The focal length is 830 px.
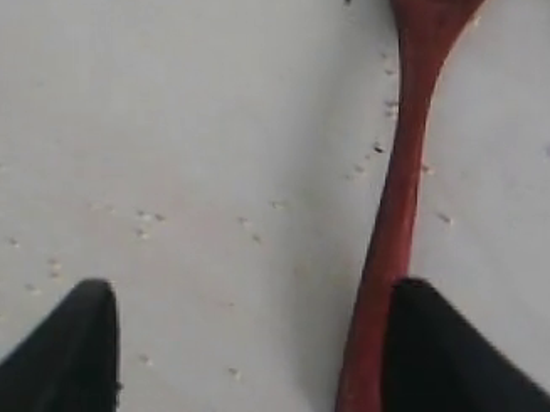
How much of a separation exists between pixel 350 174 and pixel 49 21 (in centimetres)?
10.8

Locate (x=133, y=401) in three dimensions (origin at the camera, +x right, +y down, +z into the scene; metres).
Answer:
(-0.041, 0.057, 0.250)

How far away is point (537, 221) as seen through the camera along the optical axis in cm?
24.5

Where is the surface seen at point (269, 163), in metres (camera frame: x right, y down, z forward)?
(-0.002, -0.013, 0.253)

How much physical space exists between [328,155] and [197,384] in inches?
3.05

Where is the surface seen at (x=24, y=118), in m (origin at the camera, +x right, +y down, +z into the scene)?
(-0.079, -0.028, 0.260)

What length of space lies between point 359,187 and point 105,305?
0.150 m

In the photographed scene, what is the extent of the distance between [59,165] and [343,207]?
3.51 inches

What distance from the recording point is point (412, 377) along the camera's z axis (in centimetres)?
10.6

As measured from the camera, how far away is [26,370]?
91mm

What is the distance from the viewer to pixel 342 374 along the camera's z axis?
0.803 ft

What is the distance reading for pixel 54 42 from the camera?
0.261m

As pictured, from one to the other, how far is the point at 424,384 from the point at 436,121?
0.159 m

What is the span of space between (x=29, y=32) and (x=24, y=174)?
4.6 cm

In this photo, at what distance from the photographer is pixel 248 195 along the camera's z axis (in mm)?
253

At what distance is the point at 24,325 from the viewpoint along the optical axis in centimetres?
25.4

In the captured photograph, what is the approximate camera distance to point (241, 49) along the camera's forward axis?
25.6 cm

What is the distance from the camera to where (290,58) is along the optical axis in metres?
0.255
